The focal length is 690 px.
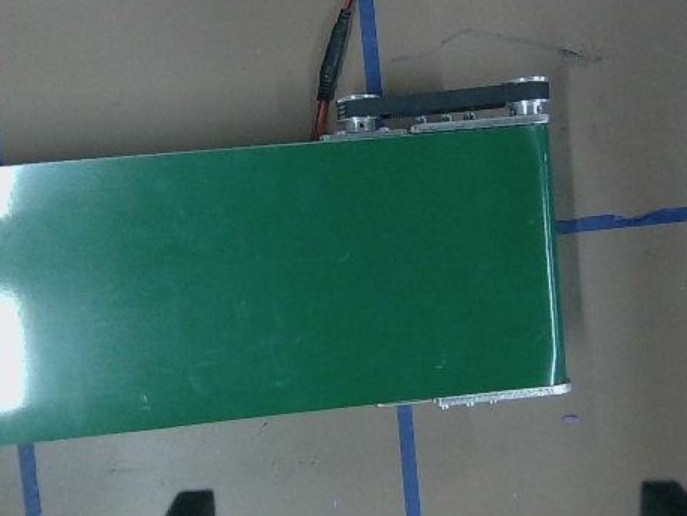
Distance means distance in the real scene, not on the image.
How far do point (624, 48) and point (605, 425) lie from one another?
25.8 cm

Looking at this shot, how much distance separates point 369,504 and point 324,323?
0.153 meters

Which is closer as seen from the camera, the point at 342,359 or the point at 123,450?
the point at 342,359

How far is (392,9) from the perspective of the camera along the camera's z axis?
17.57 inches

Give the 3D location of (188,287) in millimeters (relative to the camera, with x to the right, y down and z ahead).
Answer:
(-86, 16, 389)

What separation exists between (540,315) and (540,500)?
15.8cm

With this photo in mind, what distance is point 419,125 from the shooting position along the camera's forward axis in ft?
1.258

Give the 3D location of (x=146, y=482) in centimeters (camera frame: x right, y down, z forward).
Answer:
(-12.8, 14.6, 46.0)

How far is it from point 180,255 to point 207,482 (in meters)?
0.166

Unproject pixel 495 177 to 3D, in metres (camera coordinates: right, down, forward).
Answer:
(0.087, -0.046, 0.390)

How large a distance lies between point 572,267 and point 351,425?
7.20 inches

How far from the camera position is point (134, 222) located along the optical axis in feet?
1.265

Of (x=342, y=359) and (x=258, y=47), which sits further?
(x=258, y=47)

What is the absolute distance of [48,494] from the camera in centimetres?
45.8

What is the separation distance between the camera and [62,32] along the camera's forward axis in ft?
1.433

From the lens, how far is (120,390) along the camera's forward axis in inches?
15.41

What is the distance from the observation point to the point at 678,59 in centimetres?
45.9

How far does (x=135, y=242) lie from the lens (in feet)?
1.268

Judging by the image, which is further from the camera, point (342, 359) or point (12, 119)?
point (12, 119)

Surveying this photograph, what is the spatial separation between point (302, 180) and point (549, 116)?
18.4 cm

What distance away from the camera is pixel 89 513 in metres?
0.460
